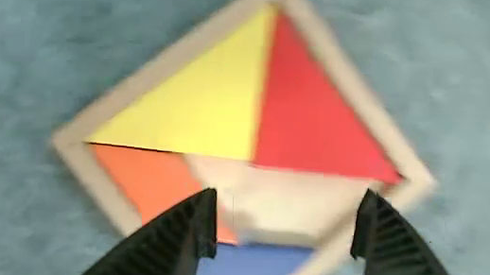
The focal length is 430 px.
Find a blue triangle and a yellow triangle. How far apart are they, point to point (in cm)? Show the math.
Blue triangle: at (244, 273), depth ≈ 18.4 cm
Yellow triangle: at (204, 110), depth ≈ 18.0 cm
Gap across the image ≈ 7.2 cm
Depth gap = 18.4 - 18.0 = 0.4 cm
Total distance = sqrt(gap across the image^2 + depth gap^2) = sqrt(7.2^2 + 0.4^2) = 7.2 cm
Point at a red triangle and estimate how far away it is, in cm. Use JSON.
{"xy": [309, 131], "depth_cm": 18.5}
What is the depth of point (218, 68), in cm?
18.1
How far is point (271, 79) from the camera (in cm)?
18.4
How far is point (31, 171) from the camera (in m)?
0.183
